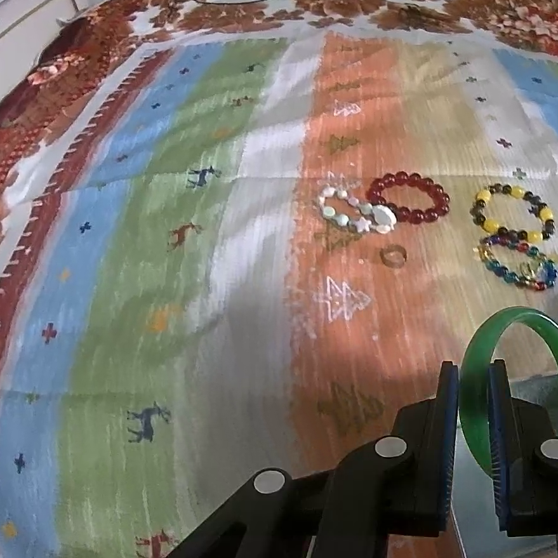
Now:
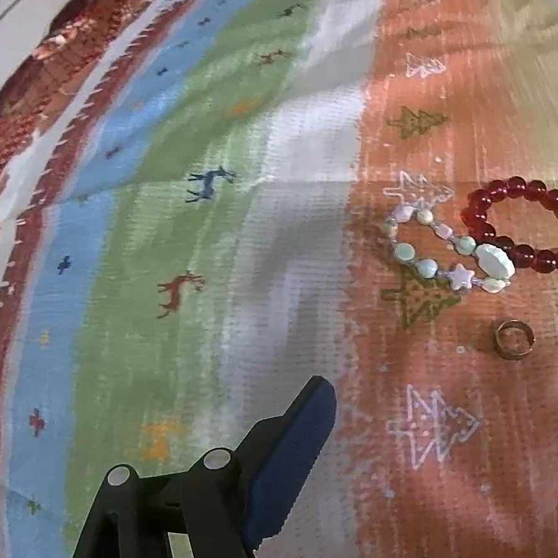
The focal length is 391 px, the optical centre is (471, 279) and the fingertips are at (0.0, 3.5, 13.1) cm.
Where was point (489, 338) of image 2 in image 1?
[379, 256]
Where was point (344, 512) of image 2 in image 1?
[283, 347]
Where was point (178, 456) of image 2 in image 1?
[174, 326]
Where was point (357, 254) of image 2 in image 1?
[300, 214]
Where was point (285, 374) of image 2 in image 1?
[253, 274]
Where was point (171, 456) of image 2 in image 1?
[168, 327]
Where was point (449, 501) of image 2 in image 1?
[352, 344]
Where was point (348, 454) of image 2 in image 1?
[289, 311]
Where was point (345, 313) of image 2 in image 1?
[291, 243]
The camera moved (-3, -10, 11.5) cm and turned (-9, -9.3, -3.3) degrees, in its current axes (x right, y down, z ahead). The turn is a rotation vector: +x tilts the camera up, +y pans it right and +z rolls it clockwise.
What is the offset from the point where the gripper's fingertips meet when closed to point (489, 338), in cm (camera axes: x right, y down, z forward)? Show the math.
Match in image 1: (379, 256)
Lens distortion: small
Corrected for the turn = (379, 256) rotated by (9, 9.3, 3.3) degrees = (446, 191)
Disparity in y = 191 - 338 = -147 px
Pixels from centre = 191 - 279 = -88 px
Depth = (focal length * move down - pixels from centre * move ahead) / disparity = (391 * (-10) - (-88) * 11.5) / (-147) = (-3910 - (-1012)) / (-147) = -2898 / (-147) = 19.7 cm
Right of the camera = (x - centre x) * depth / focal length = (489 - 471) * 19.7 / 391 = 0.9 cm
Down from the camera = (y - centre y) * depth / focal length = (338 - 279) * 19.7 / 391 = 3.0 cm
From the fingertips = (right, down, depth) - fingertips = (0.9, 3.0, 19.7) - (0.0, 3.5, 13.1) = (0.9, -0.5, 6.6) cm
Would the fingertips close on that exact spot? no
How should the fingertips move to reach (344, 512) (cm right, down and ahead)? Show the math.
Match in image 1: (283, 347)
Lens distortion: too large to triangulate
Depth by eye ≈ 14.2 cm
Right of the camera ≈ -5.6 cm
Down from the camera ≈ 10.2 cm
From the fingertips = (right, down, depth) - fingertips = (-5.6, 10.2, 14.2) - (0.0, 3.5, 13.1) = (-5.6, 6.7, 1.1) cm
Would the fingertips close on that exact spot? no
